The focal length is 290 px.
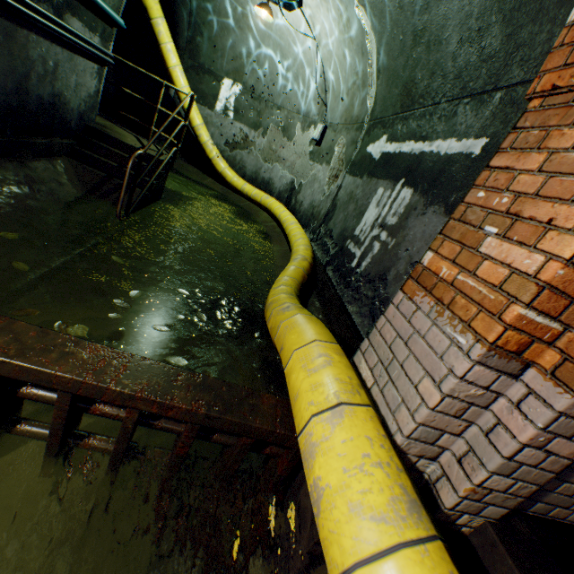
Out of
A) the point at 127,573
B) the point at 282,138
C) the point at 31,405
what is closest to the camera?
the point at 127,573

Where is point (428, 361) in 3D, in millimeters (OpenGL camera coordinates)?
(656, -348, -1333)

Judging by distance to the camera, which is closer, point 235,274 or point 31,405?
point 31,405

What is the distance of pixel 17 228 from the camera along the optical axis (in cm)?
293

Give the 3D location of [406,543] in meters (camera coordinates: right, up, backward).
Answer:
(0.37, -0.78, -0.88)

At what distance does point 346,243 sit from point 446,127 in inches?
76.2

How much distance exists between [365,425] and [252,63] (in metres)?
9.98

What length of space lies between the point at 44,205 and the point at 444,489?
4.68 metres

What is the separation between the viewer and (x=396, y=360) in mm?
1523

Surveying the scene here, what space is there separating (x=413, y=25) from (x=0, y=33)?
15.4 ft

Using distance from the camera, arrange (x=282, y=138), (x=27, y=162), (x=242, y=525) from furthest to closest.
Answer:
1. (x=282, y=138)
2. (x=27, y=162)
3. (x=242, y=525)

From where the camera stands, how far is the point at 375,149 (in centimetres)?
474

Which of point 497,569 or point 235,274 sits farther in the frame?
point 235,274

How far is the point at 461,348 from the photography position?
1202 mm

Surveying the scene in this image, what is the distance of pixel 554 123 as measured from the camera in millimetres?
1193

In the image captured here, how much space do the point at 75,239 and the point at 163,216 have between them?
2.50m

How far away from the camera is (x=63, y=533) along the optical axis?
1.37 metres

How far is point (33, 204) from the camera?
336 cm

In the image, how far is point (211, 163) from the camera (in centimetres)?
913

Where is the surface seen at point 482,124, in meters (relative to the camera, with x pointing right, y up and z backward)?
(1.72, 1.44, -2.54)

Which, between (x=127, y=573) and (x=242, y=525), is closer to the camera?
(x=127, y=573)

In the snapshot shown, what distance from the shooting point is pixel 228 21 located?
7625 millimetres

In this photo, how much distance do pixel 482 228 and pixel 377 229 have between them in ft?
8.17
